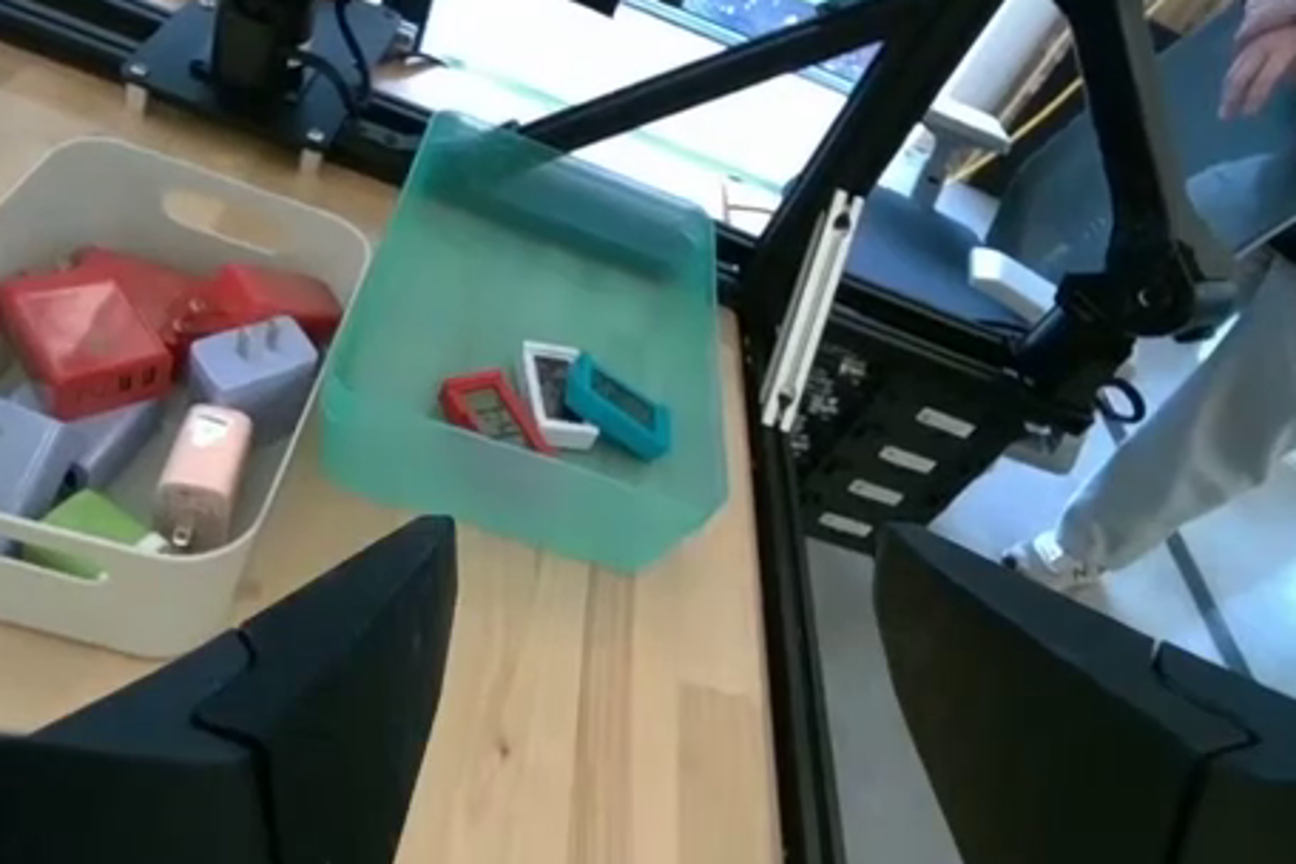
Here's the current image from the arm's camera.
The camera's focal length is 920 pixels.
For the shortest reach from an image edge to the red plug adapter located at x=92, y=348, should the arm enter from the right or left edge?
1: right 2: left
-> 2
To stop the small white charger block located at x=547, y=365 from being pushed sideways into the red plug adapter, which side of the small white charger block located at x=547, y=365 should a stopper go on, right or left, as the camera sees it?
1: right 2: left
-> 2
